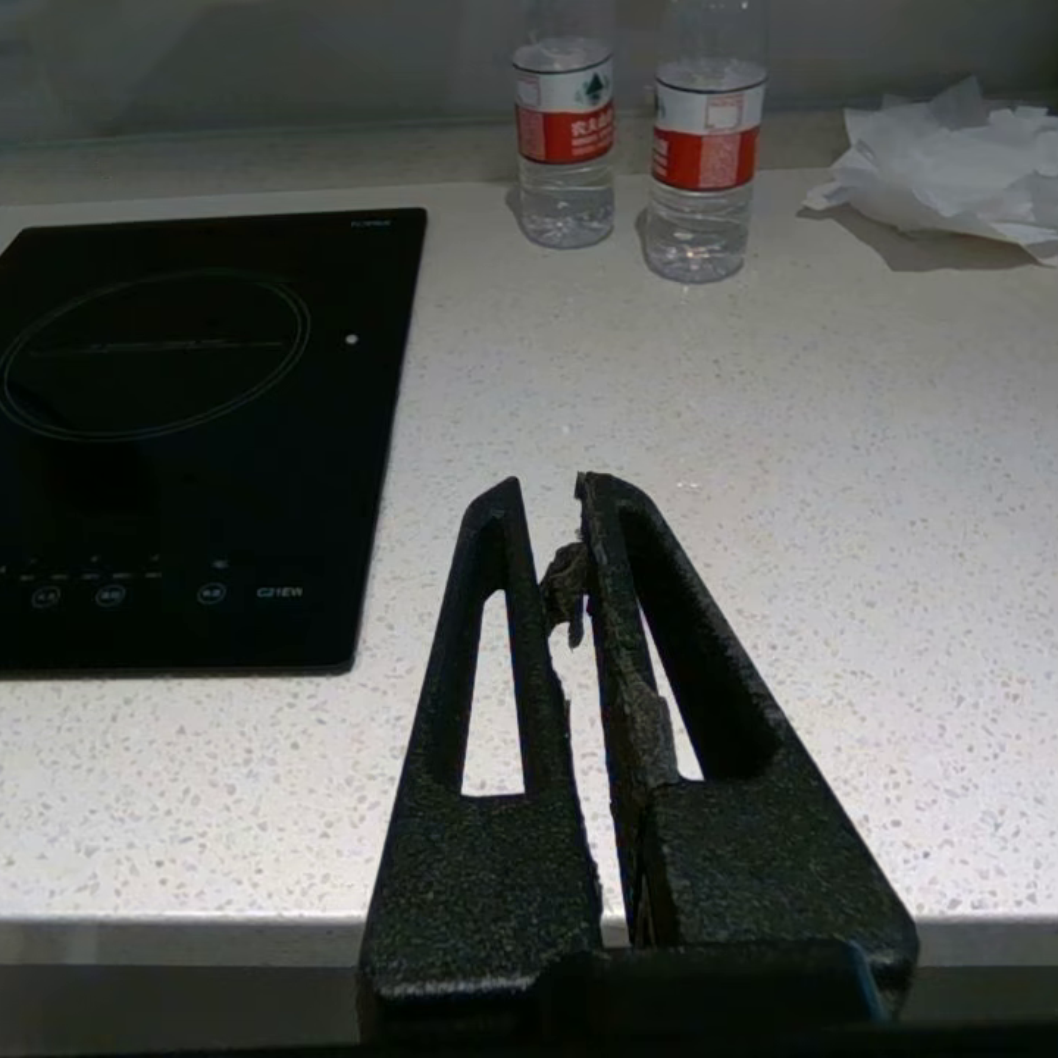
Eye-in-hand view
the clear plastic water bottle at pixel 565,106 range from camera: 593mm.
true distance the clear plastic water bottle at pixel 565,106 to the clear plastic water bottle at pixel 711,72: 98mm.
